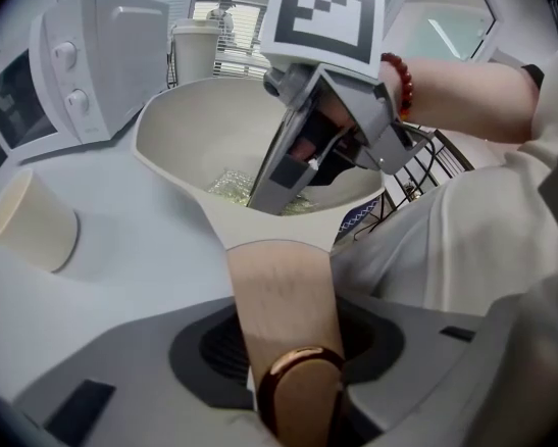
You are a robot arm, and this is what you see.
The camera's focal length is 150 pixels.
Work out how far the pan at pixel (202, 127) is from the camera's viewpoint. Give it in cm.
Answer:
20.9 cm
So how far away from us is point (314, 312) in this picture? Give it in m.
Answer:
0.076 m
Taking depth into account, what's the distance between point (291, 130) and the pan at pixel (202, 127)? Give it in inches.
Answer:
8.3 in
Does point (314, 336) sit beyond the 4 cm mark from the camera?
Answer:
yep
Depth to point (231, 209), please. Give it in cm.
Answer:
9.3 cm
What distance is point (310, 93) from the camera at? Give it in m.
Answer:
0.069 m
